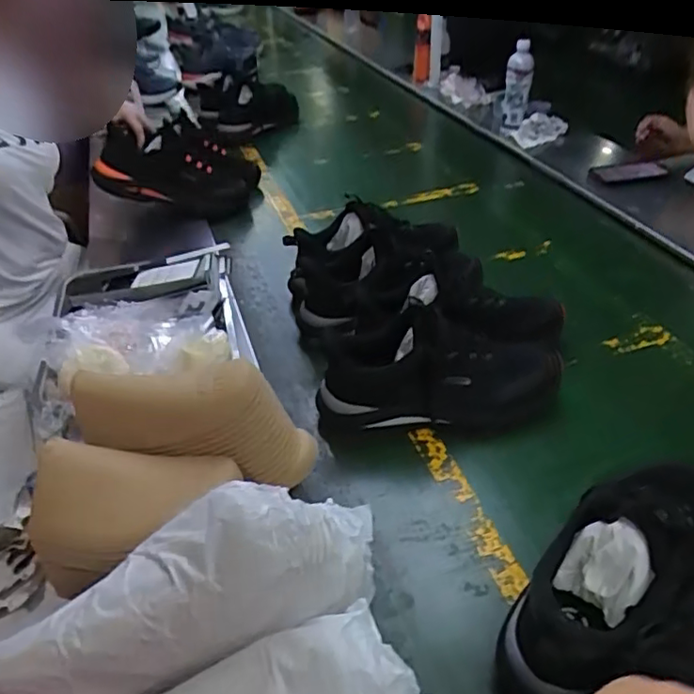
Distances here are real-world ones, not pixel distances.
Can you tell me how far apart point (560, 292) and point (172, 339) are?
0.689 meters

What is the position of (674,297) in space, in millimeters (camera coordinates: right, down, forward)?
(551, -83, 1013)

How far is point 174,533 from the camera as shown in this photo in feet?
1.492

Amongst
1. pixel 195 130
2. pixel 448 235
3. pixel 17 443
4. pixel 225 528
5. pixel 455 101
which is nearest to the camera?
pixel 225 528

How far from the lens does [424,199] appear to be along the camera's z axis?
1.249 meters

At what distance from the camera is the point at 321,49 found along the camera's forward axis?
5.300 feet

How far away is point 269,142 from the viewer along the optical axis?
5.298 feet

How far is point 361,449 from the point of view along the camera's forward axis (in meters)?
0.762

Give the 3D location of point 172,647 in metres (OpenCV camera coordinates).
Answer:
(-0.121, 0.208, 0.417)

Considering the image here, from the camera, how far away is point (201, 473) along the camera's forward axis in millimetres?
592

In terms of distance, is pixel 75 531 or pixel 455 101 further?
pixel 455 101

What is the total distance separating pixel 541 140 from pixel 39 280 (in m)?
1.118

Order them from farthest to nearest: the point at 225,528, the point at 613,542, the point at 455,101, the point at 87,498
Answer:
the point at 455,101
the point at 87,498
the point at 613,542
the point at 225,528

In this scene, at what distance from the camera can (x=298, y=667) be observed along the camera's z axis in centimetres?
42.7

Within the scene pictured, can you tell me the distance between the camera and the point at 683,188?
4.183ft

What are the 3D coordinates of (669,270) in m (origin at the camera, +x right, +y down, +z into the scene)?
(0.543, -0.129, 1.016)

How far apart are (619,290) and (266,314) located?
616 millimetres

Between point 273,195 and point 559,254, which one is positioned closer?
point 559,254

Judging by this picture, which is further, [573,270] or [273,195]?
[273,195]

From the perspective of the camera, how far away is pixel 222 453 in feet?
1.992

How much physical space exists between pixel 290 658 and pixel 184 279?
2.062 feet

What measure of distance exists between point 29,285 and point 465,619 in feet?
3.277

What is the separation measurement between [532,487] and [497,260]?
0.481 m
